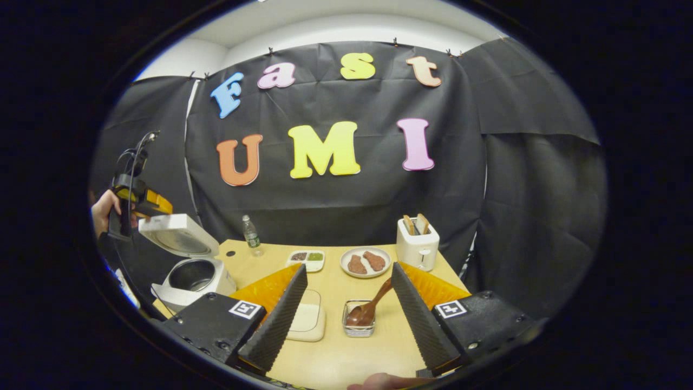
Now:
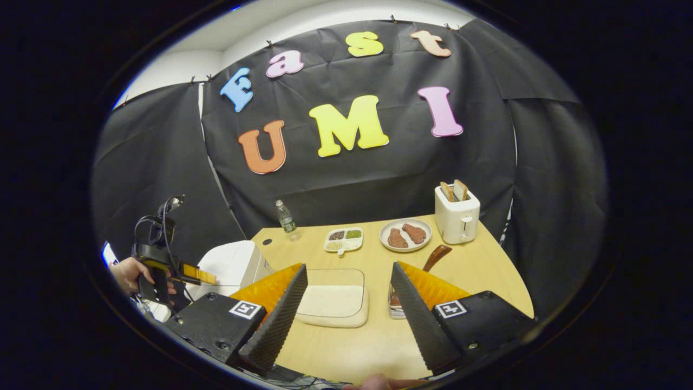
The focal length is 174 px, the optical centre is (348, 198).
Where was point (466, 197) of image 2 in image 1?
[427, 231]
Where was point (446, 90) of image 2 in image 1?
[425, 122]
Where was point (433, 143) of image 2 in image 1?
[402, 176]
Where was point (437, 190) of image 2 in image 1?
[400, 223]
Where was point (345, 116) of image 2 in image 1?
[322, 140]
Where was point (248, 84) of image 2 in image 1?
[238, 91]
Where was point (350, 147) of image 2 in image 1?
[321, 172]
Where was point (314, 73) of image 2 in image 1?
[302, 91]
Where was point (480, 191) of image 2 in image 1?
[443, 225]
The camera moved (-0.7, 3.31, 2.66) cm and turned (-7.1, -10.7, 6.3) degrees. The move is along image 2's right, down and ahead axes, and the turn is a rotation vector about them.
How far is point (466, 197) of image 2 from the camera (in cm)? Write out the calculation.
Same point in image 1: (427, 231)
Lens distortion: too large to triangulate
Estimated depth ≈ 51.4 cm
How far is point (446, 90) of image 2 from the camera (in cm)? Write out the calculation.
Same point in image 1: (425, 122)
Lens distortion: too large to triangulate
Estimated depth ≈ 62.4 cm
